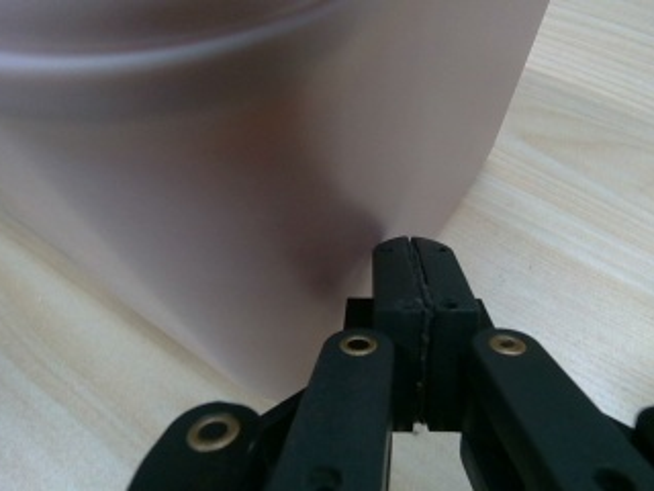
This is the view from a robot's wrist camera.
Which is nearer in depth, the spot at [644, 387] or the spot at [524, 471]? Tell me briefly. -> The spot at [524, 471].
depth of the spot at [614, 134]
In centimetres, please. No need to be exact. Answer in a sentence. -> The camera is 20 cm from the spot at [614, 134].
does the spot at [95, 399] sit closer to the lens than the spot at [360, 350] does
Reply YES or NO. -> NO
The spot at [346, 387] from the spot at [614, 134], distance? In centimetres, please. No need to be exact. Answer in a sentence. -> That's roughly 21 cm.
dist the spot at [644, 387] to the spot at [95, 399]? In centimetres, please. No need to be exact. Answer in a sentence. -> I'd say 18 cm.
how far away is the spot at [238, 185] from the camera in this shot
In centimetres, please. No need to be exact. Tell me briefly. -> Roughly 7 cm.
Estimate the camera's range to the spot at [346, 387]. In centimetres, please. No need to be exact. Tell me briefly. -> 6 cm from the camera.
How much distance lies between the spot at [360, 350] and the spot at [238, 185], point to point? In centimetres, please. No need to be exact. Answer in a sentence. -> It comes to 3 cm.
